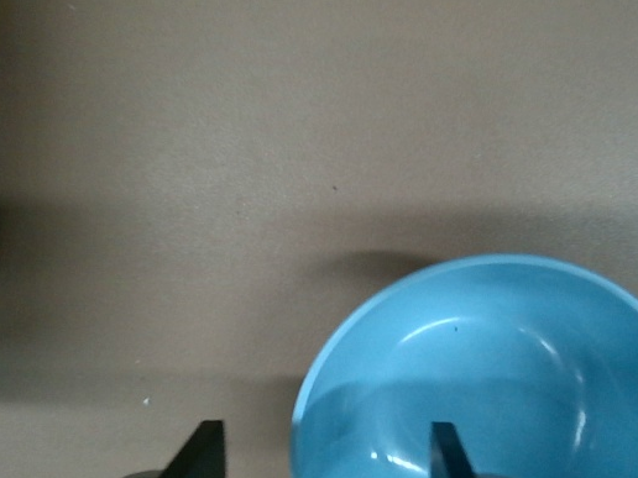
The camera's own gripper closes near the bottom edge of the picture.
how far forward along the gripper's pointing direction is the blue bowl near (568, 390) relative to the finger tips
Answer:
Around 1.1 in
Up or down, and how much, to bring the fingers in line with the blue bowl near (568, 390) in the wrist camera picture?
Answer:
Up by 0.6 in
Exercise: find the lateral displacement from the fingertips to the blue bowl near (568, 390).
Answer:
Right by 3.7 in
